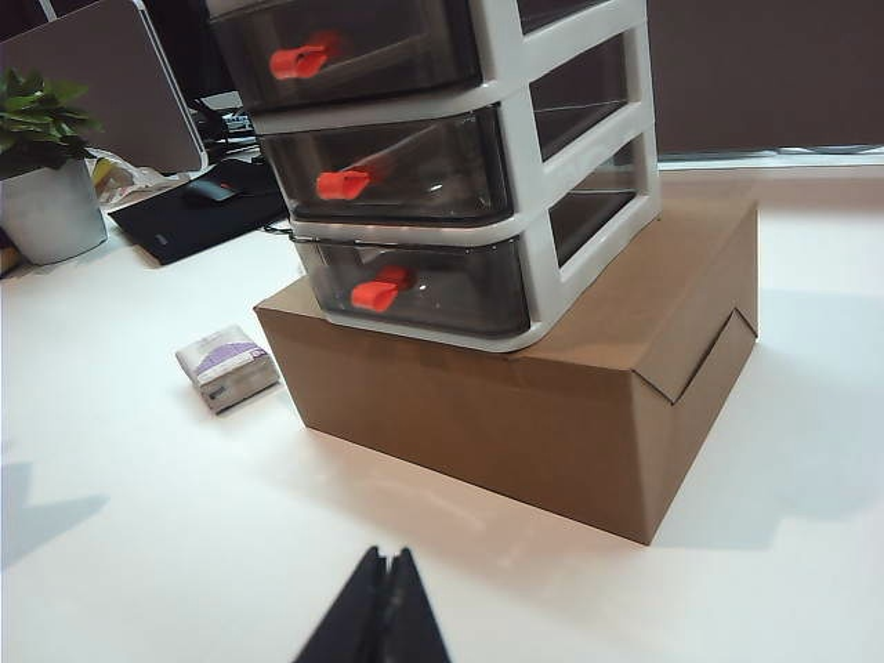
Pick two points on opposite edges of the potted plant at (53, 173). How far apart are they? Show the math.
Actual size ≈ 25.9 cm
Edges: (53, 82), (53, 261)
Size in the image = 261 - 82 = 179 px
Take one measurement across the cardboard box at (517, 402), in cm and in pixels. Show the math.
Actual size ≈ 24.5 cm
Edges: (347, 439), (749, 352)
Size in the image = sqrt((749 - 347)^2 + (439 - 352)^2) = 411 px
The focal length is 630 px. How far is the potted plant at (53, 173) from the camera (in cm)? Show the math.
Depth = focal length * actual size / size in the image = 630 * 25.9 / 179 = 91.2 cm
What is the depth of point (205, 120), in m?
1.513
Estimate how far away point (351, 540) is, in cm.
32.2
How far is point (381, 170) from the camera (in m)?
0.260
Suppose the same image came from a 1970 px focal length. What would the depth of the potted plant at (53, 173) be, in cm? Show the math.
Depth = focal length * actual size / size in the image = 1970 * 25.9 / 179 = 285.0 cm
